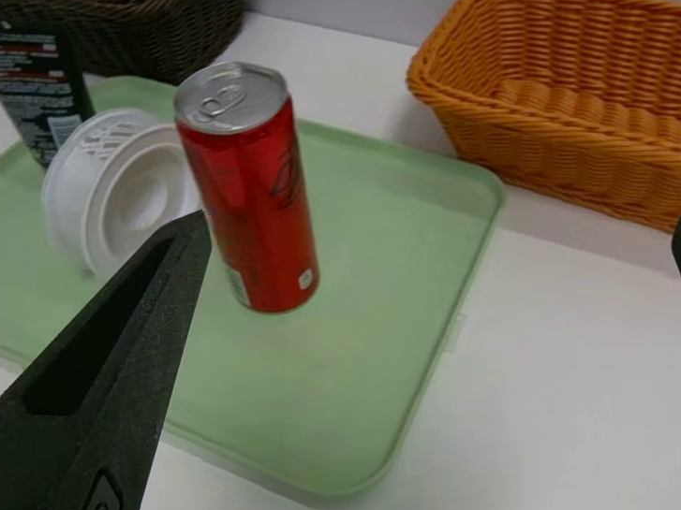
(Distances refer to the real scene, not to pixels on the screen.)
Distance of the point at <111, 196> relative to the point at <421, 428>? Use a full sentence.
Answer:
The point at <111, 196> lies at a distance from the point at <421, 428> of about 21.5 centimetres.
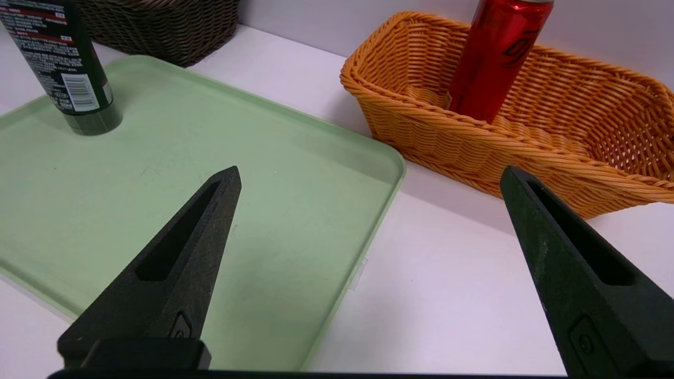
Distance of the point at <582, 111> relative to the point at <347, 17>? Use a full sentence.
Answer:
The point at <582, 111> lies at a distance from the point at <347, 17> of about 30.7 centimetres.
